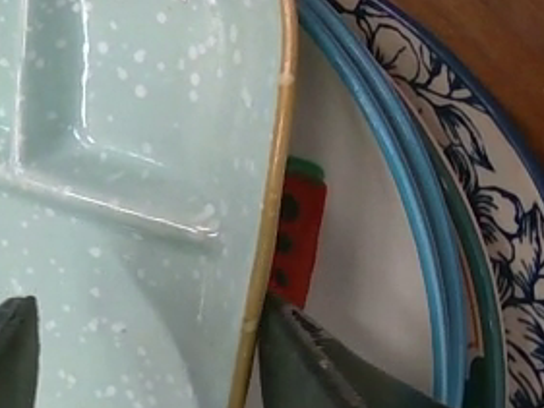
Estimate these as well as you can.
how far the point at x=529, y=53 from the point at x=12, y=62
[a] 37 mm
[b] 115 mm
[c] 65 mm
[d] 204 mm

b

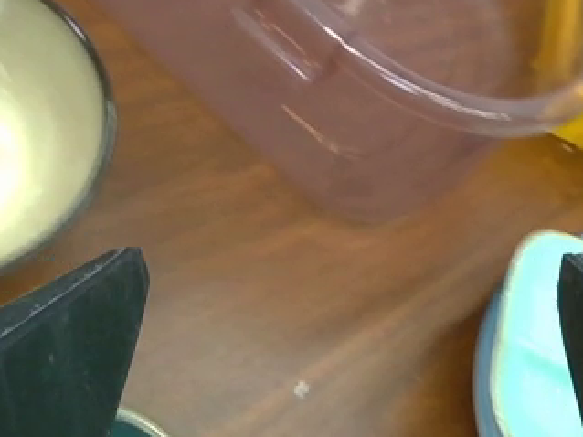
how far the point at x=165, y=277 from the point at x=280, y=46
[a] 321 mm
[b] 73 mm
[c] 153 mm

c

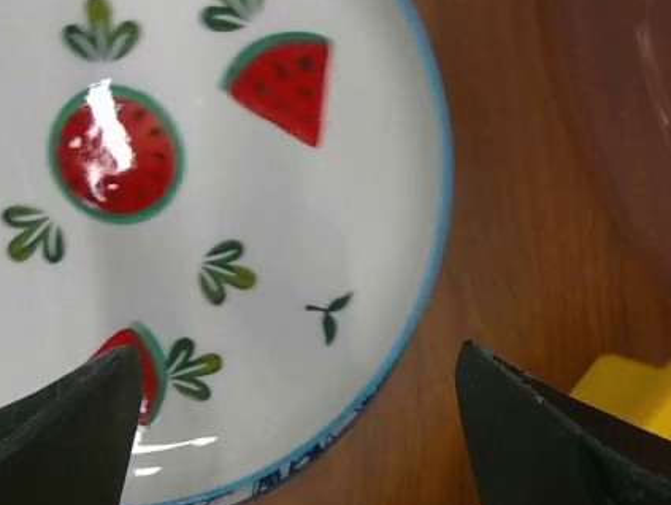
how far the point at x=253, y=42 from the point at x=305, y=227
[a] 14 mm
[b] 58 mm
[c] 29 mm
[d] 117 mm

b

